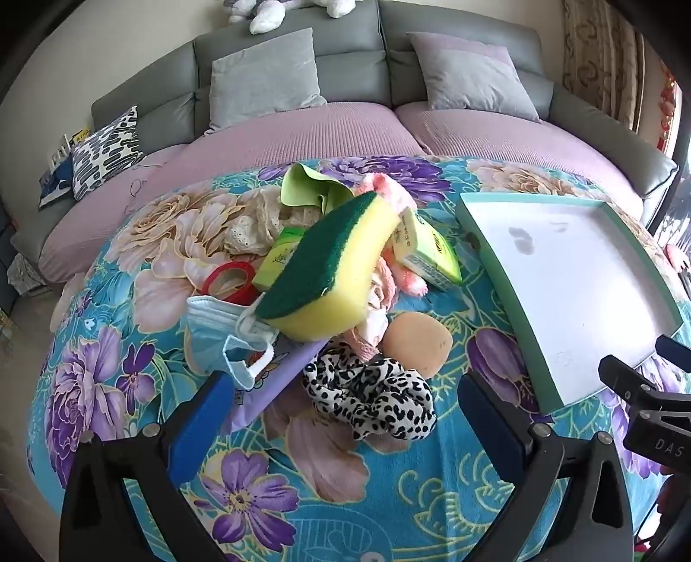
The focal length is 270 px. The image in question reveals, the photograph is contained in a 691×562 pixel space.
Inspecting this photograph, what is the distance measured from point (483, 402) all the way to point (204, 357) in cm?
15.7

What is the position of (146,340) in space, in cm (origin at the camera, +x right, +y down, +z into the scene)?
(-19.9, 4.3, 21.0)

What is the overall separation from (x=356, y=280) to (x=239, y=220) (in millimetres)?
196

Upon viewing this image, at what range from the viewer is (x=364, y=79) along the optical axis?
2.308ft

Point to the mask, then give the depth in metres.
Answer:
[216,329], 0.161 metres

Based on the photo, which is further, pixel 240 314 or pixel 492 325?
pixel 492 325

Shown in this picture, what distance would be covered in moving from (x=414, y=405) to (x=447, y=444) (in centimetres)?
5.4

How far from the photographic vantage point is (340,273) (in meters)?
0.13

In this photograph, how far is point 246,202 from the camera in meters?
0.33

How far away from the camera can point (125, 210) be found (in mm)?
513

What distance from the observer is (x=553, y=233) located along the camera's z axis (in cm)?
24.3

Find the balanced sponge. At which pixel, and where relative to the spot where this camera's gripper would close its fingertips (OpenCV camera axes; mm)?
(328, 264), offset (-7, -51, -1)

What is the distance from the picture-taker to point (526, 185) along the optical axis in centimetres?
31.5

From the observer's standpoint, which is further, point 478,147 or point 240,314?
point 478,147

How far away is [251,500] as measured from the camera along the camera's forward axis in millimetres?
129

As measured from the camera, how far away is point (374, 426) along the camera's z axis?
0.413ft

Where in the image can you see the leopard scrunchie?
[372,400]

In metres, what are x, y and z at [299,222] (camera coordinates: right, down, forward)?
(-0.044, -0.073, 0.249)

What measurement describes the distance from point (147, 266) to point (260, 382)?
0.25 metres

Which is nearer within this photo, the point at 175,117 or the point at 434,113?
the point at 434,113
